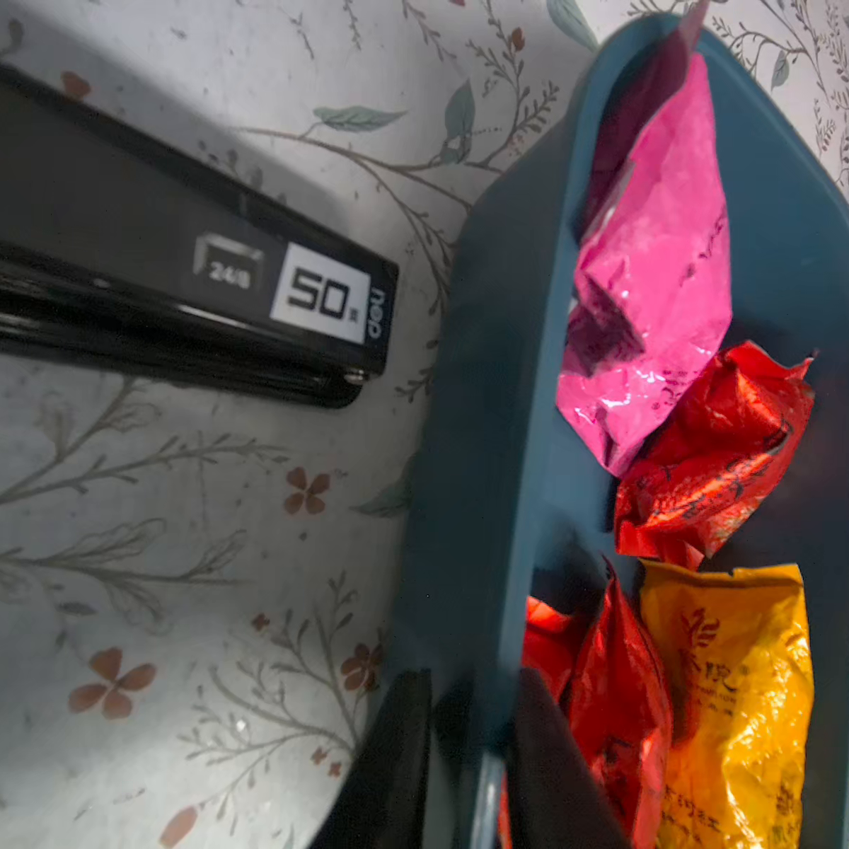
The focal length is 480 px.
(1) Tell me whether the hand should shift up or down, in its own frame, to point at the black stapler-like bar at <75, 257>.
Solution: up
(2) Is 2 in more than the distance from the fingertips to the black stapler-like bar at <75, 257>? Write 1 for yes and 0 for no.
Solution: 0
